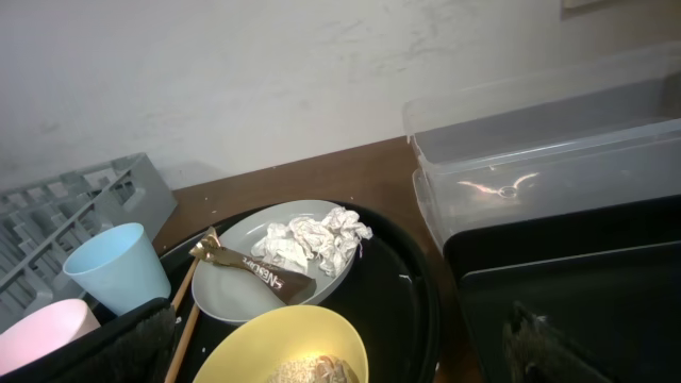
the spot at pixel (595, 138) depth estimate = 257 millimetres
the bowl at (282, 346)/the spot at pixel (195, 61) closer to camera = the bowl at (282, 346)
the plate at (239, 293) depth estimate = 361 millimetres
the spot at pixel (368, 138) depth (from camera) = 621 millimetres
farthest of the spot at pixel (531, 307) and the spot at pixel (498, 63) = the spot at pixel (498, 63)
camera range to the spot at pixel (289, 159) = 639 millimetres
